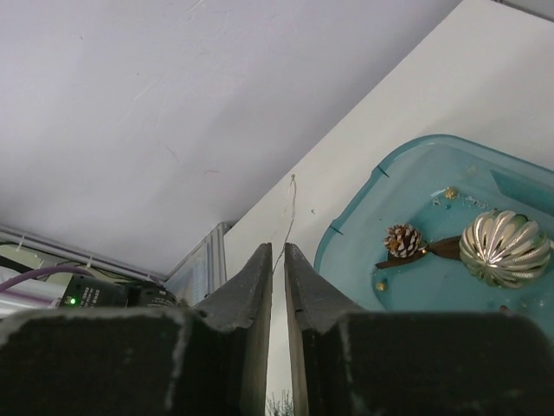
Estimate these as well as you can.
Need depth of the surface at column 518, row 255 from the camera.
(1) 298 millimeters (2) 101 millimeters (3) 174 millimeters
(1)
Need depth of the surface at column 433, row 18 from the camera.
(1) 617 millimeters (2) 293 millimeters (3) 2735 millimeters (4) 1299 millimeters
(1)
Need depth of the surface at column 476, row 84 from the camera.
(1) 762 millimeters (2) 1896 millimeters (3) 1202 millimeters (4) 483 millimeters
(4)
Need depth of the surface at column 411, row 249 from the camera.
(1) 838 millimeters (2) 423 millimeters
(2)
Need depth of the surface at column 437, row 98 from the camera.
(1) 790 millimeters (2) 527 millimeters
(2)
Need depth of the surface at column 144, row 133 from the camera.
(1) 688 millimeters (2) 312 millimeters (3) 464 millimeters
(1)
